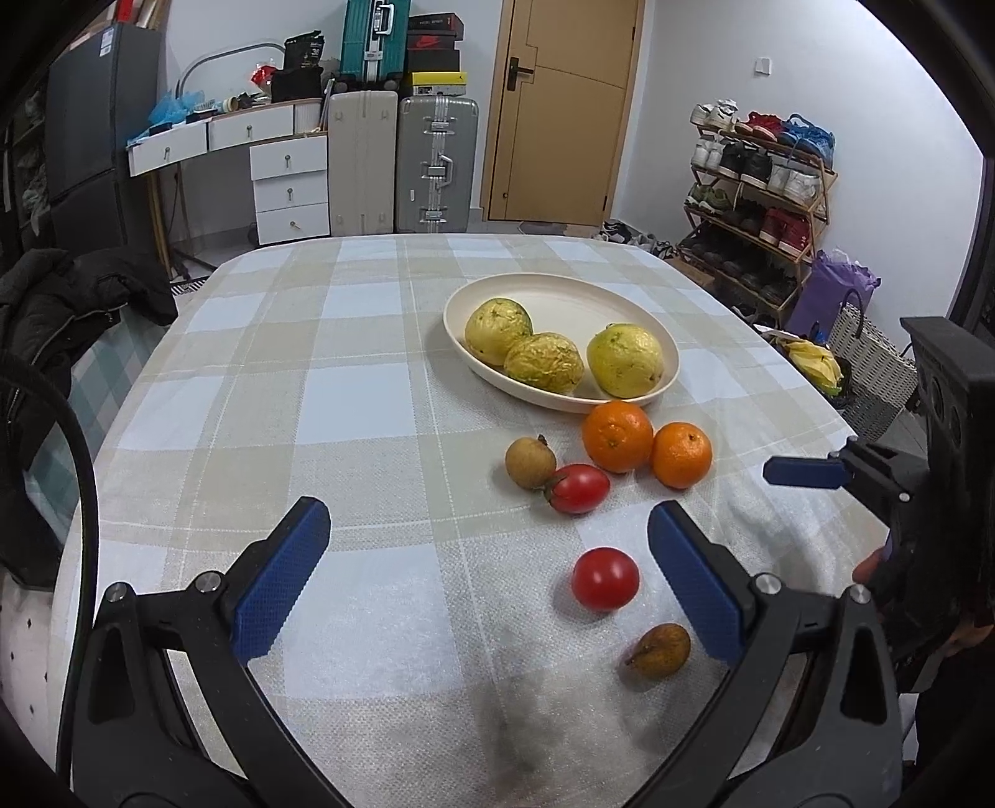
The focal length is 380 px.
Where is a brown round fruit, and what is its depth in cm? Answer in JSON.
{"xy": [530, 460], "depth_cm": 23.2}
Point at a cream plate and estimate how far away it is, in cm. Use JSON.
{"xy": [560, 298], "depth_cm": 45.2}
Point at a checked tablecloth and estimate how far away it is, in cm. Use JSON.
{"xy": [299, 385], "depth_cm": 30.2}
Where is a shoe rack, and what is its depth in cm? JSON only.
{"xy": [759, 204], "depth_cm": 139.4}
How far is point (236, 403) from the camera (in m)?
0.273
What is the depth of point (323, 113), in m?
1.466
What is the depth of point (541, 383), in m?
0.281
